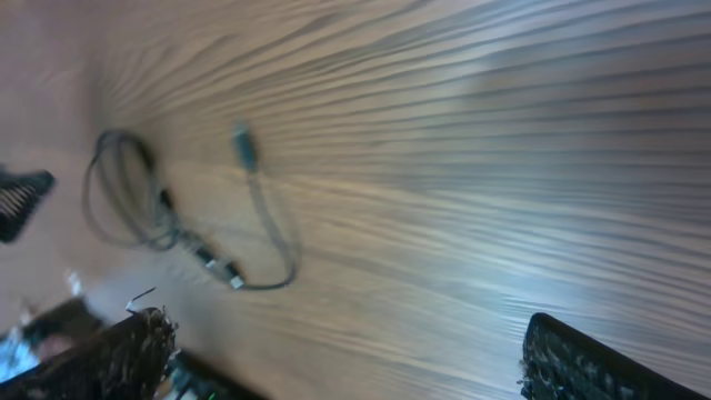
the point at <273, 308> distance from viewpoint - 43 cm
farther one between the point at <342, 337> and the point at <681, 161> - The point at <342, 337>
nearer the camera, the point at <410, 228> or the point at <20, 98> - The point at <410, 228>
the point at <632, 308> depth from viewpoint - 21 cm
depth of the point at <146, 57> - 37 cm
